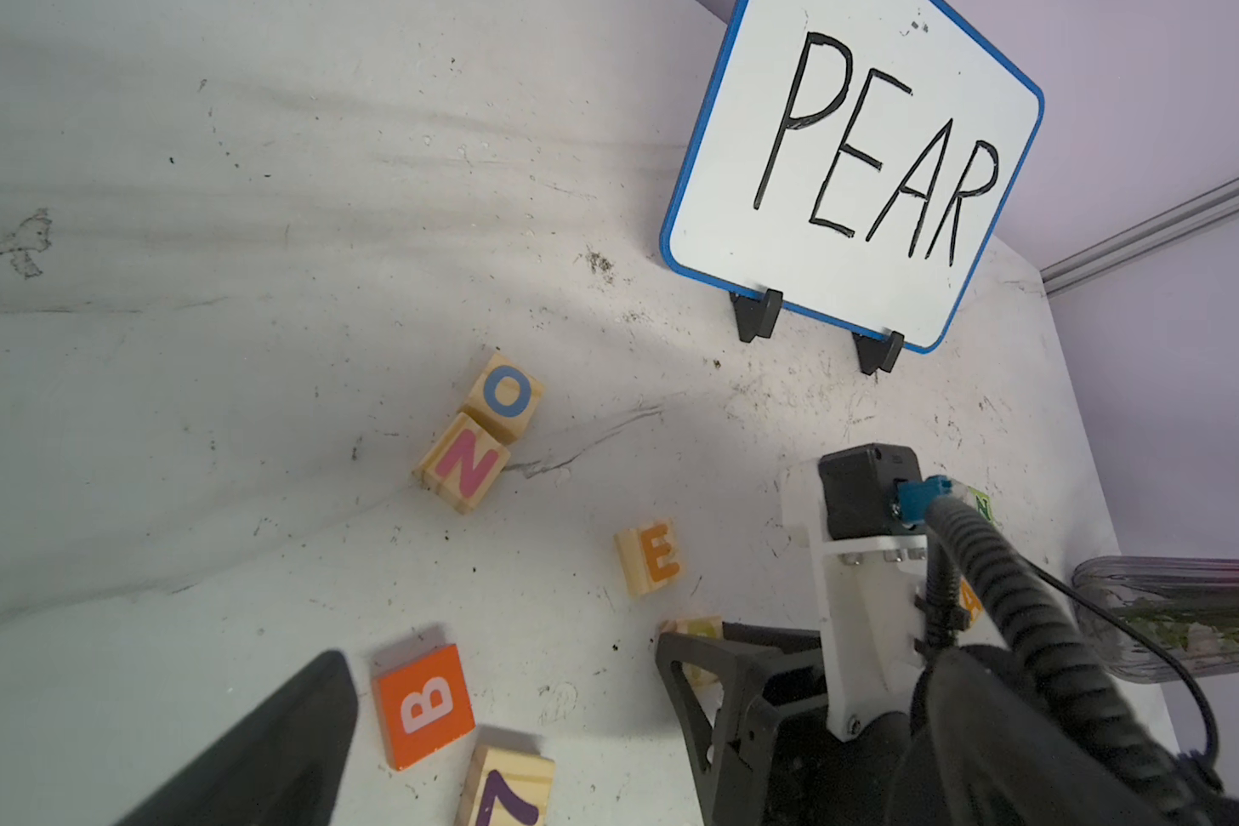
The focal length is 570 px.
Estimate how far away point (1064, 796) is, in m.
0.068
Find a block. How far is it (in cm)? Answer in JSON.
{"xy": [507, 780], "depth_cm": 21.7}
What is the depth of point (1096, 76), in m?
0.604
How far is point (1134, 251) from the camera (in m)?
0.767
